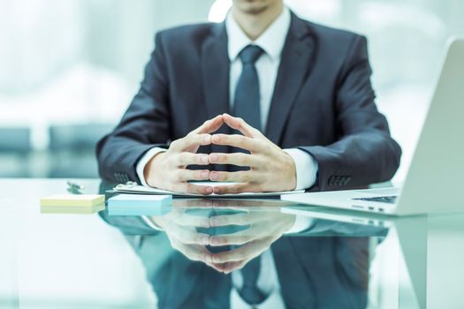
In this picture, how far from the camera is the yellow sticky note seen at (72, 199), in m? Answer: 1.467
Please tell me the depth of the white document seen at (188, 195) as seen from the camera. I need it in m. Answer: 1.569
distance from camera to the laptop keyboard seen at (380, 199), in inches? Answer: 56.3
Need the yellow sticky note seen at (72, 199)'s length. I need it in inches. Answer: 3.5
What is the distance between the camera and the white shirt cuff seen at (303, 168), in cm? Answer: 163.4
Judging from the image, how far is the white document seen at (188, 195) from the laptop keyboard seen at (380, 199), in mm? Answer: 302
